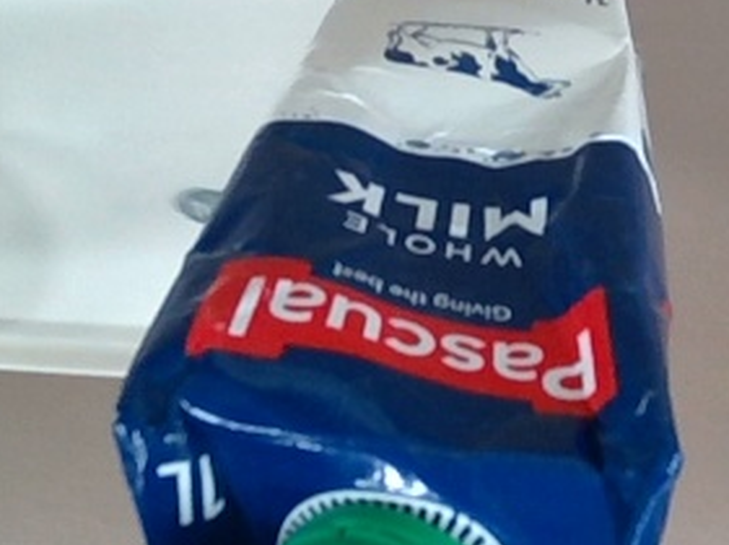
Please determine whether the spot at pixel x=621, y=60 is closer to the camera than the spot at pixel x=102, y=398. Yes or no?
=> yes
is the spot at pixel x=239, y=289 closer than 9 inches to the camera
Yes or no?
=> yes
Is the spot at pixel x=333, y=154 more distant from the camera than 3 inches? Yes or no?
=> yes
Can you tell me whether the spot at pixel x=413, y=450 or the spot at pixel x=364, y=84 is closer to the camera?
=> spot at pixel x=413, y=450
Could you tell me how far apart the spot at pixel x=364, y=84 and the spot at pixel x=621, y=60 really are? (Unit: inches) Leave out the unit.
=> 1.9
